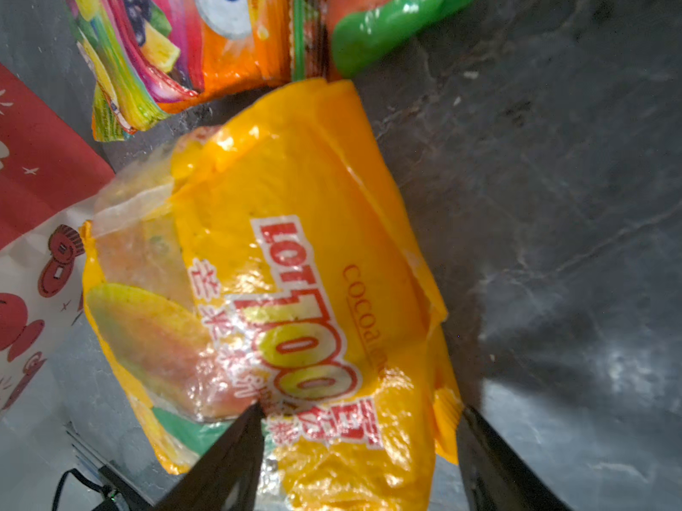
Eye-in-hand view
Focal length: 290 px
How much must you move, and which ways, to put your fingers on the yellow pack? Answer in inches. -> left 1.0 inches / up 1.9 inches / forward 0.1 inches
